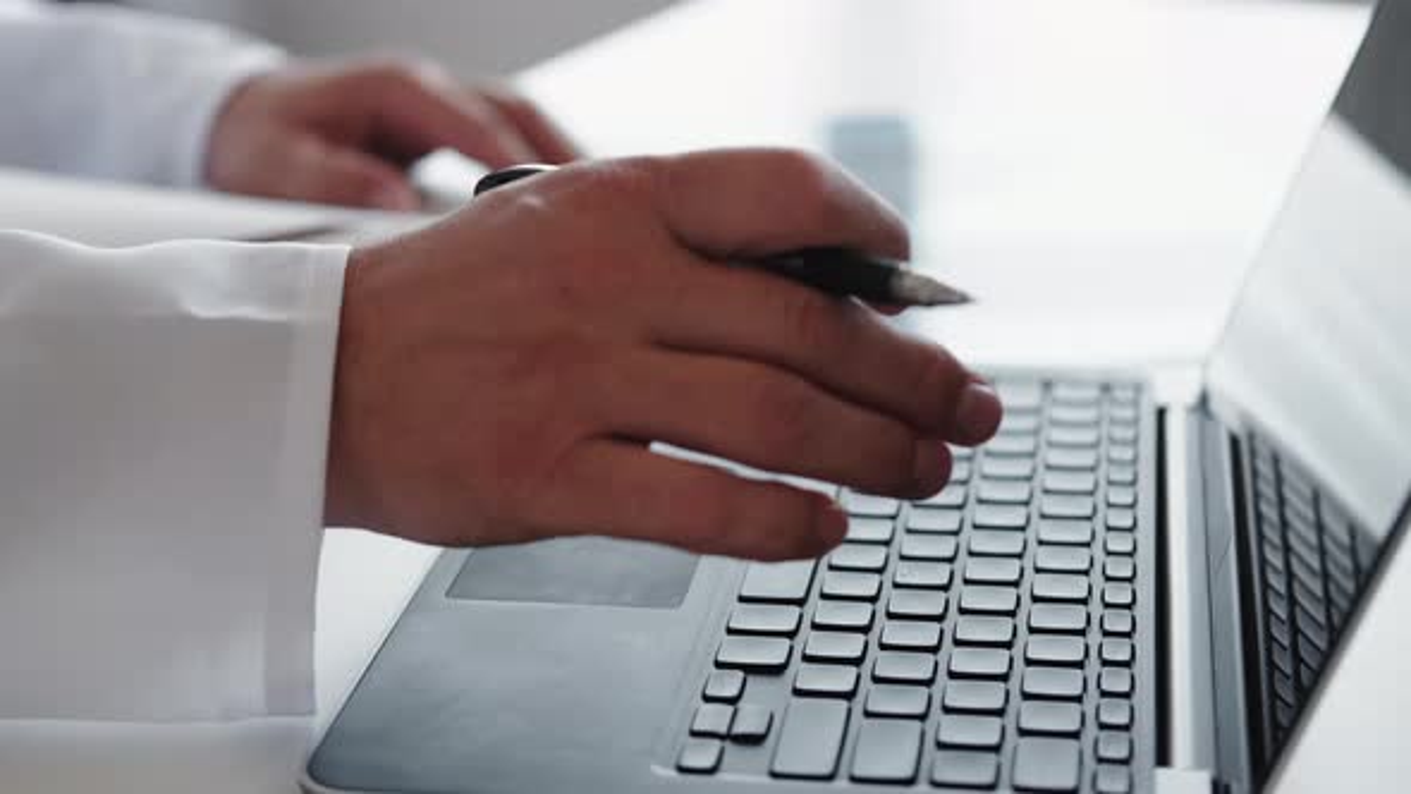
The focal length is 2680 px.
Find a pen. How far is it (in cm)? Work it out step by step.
Location: (816, 266)
Endpoints: (486, 175), (969, 300)
Span in the image = sqrt((969 - 486)**2 + (300 - 175)**2) = 499 px
Actual span ~ 13.0 cm
Distance from the camera = focal length * actual span / span in the image = 2680 * 13.0 / 499 = 69.8 cm
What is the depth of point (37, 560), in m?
0.746
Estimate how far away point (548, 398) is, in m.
0.696
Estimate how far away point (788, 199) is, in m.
0.686
